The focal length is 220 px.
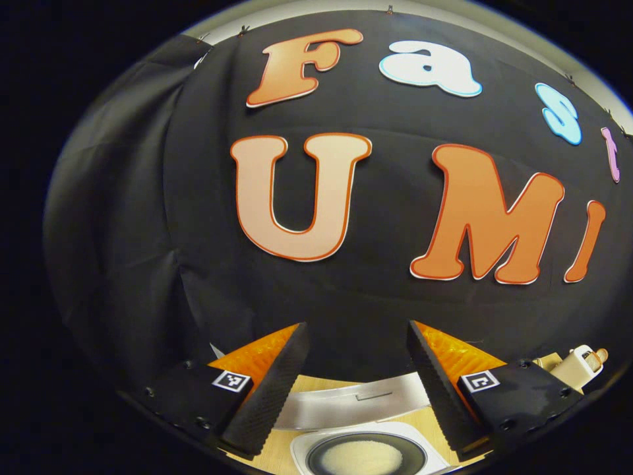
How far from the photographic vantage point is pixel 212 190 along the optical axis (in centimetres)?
50.5

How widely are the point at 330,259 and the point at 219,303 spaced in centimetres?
46.5

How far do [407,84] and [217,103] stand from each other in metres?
0.488

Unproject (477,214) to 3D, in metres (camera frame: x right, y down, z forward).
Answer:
(0.285, -0.050, 0.297)

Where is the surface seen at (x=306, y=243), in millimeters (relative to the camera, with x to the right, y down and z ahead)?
(-20, 13, 425)

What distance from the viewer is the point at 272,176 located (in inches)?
16.16

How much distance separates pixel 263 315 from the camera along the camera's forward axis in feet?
1.843

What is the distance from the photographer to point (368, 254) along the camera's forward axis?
0.389m

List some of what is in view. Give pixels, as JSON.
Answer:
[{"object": "rice cooker", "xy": [304, 452]}]

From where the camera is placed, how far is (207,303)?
634 millimetres

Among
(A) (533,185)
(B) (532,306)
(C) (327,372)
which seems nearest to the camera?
(A) (533,185)

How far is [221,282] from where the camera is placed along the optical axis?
0.604 meters

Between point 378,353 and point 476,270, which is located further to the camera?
point 378,353

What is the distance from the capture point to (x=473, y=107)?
24.8 cm

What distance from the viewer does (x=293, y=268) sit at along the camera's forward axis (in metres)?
0.460

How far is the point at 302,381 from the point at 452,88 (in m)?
0.907

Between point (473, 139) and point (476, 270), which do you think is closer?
point (473, 139)

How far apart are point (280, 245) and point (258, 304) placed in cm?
23.6
